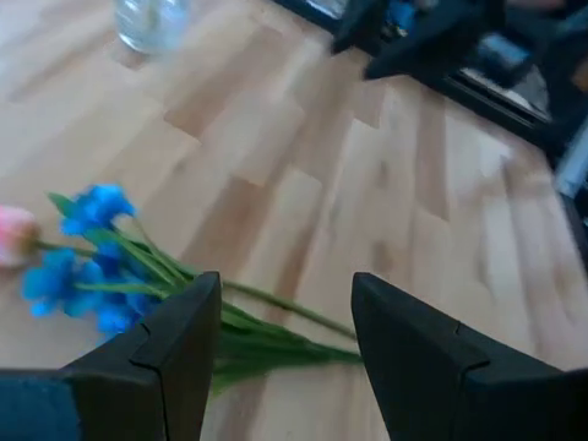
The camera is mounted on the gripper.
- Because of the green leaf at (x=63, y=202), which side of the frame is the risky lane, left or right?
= left
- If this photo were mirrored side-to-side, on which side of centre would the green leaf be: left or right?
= right
